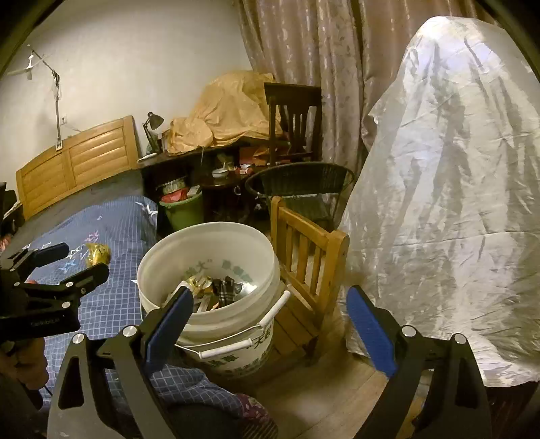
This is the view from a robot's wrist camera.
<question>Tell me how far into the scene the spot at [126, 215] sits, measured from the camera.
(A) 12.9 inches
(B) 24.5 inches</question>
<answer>B</answer>
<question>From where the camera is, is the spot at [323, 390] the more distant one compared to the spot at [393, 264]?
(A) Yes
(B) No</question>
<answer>A</answer>
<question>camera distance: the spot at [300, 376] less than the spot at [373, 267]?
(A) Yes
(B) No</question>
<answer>B</answer>
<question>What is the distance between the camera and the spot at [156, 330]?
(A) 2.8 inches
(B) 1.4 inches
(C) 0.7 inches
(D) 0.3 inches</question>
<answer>A</answer>
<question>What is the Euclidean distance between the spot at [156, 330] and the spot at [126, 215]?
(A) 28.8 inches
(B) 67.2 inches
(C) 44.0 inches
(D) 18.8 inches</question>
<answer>A</answer>
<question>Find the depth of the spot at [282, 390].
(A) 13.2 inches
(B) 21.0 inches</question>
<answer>B</answer>
